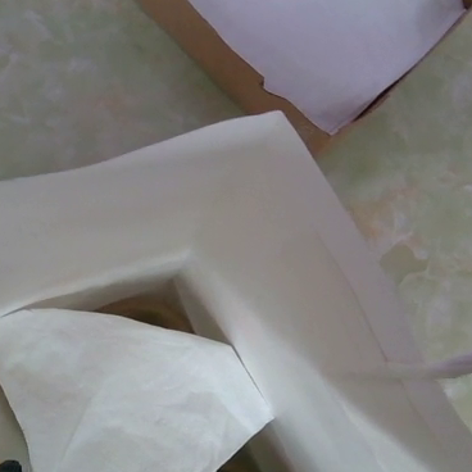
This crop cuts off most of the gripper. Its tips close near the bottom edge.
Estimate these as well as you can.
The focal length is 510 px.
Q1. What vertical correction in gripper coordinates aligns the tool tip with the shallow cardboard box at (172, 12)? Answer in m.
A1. up: 0.077 m

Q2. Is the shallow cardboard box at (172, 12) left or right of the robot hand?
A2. left

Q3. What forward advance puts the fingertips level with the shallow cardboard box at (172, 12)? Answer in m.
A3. 0.333 m

